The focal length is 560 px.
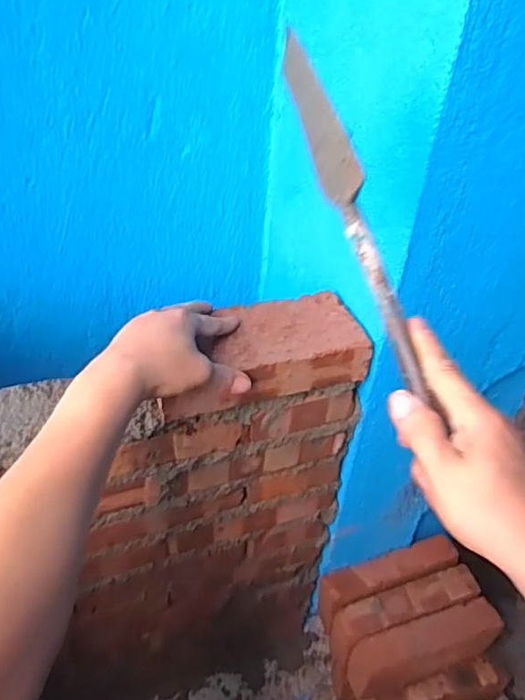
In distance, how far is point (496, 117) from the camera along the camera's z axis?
1.442 ft

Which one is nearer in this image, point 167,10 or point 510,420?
point 167,10

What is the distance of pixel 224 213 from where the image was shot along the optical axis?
0.795 metres

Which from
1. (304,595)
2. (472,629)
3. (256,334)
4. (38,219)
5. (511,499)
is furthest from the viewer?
(304,595)

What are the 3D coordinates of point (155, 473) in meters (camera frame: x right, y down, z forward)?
(-0.110, 0.128, 0.581)

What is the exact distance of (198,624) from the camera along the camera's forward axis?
0.800m

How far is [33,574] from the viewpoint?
31.1cm

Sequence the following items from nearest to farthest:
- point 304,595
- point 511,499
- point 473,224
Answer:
point 511,499 < point 473,224 < point 304,595

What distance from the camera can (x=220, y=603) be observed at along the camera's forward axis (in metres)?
0.793

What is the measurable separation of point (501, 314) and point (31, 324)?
628mm

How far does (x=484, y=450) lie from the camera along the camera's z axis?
13.29 inches

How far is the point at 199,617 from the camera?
79.1cm

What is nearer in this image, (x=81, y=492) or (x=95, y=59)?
(x=81, y=492)

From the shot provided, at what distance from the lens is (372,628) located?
0.800 meters

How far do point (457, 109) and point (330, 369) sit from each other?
263 mm

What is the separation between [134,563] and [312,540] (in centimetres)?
25.7

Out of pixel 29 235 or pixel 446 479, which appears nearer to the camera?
pixel 446 479

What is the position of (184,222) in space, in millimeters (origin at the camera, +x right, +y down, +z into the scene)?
(-109, -177, 786)

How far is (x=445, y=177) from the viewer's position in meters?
0.458

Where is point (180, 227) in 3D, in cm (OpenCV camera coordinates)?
(-11.4, -17.1, 78.9)

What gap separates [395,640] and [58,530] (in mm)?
628

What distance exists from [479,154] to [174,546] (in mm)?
540

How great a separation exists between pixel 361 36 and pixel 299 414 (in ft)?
1.206
